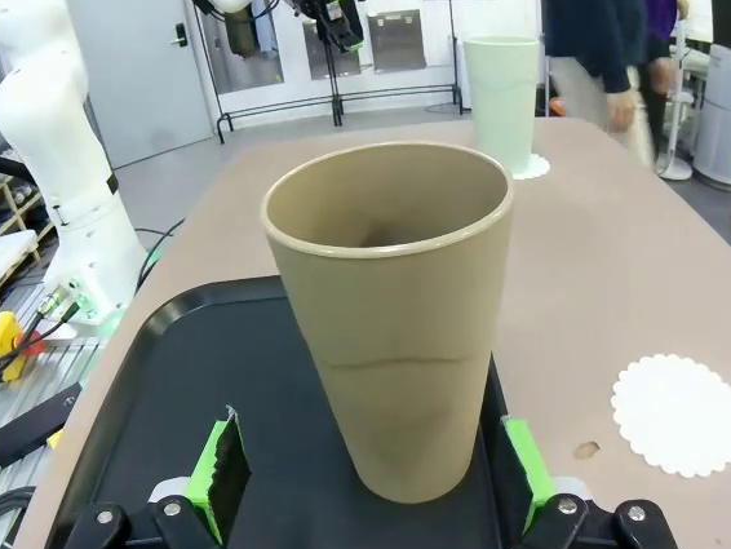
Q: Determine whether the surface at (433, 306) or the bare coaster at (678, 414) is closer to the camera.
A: The surface at (433, 306) is closest.
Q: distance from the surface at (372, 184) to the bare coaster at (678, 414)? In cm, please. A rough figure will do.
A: Around 23 centimetres, point to point.
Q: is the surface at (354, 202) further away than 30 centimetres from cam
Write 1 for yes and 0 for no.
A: 0
